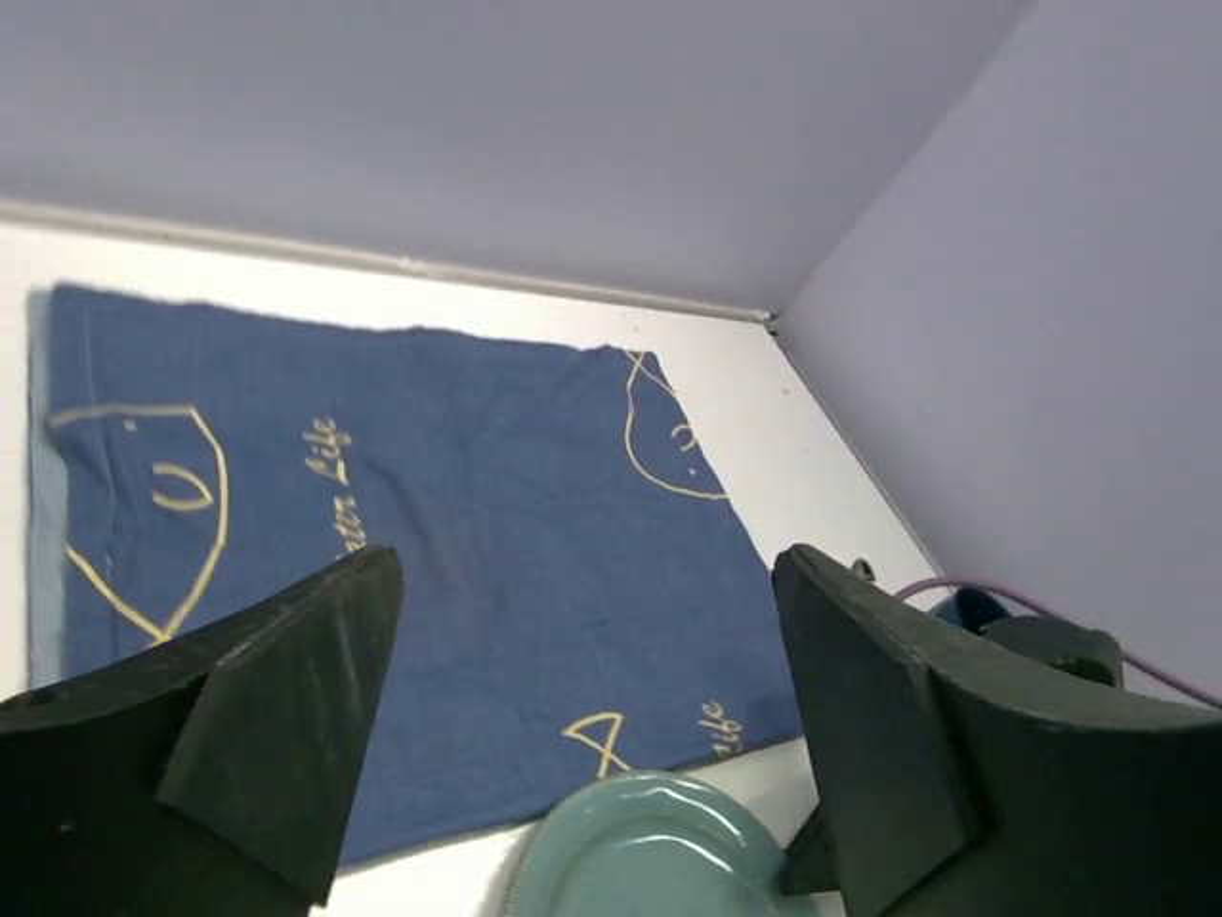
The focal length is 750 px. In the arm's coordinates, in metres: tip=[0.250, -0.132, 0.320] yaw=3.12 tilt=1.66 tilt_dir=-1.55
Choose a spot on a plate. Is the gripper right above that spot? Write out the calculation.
Plate: pixel (646, 841)
Where the gripper would land: (296, 913)
Offset right in the image ≈ 0.196 m
Offset up in the image ≈ 0.064 m
Image right, in the arm's axes = (cos(yaw), sin(yaw)) = (cos(3.12), sin(3.12)) = (-1.000, 0.022)
Image up, in the arm's axes = (-sin(yaw), cos(yaw)) = (-0.022, -1.000)
Move = offset right × image right + offset up × image up = 0.196 × (-1.000, 0.022) + 0.064 × (-0.022, -1.000) = (-0.197, -0.060) m
Goal = tip + move = (0.250, -0.132) + (-0.197, -0.060) = (0.053, -0.192) m
Length of the move = √((-0.197)² + (-0.060)²) = 0.206 m
Lined up (within 0.02 m)? 0.206 ≥ 0.02, so no
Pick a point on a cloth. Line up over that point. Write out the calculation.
Cloth: pixel (592, 635)
Where the gripper would land: (296, 913)
Offset right in the image ≈ 0.151 m
Offset up in the image ≈ 0.193 m
Image right, in the arm's axes = (cos(yaw), sin(yaw)) = (cos(3.12), sin(3.12)) = (-1.000, 0.022)
Image up, in the arm's axes = (-sin(yaw), cos(yaw)) = (-0.022, -1.000)
Move = offset right × image right + offset up × image up = 0.151 × (-1.000, 0.022) + 0.193 × (-0.022, -1.000) = (-0.155, -0.190) m
Goal = tip + move = (0.250, -0.132) + (-0.155, -0.190) = (0.095, -0.322) m
Length of the move = √((-0.155)² + (-0.190)²) = 0.245 m
Already lined up (within 0.02 m)? 0.245 ≥ 0.02, so no
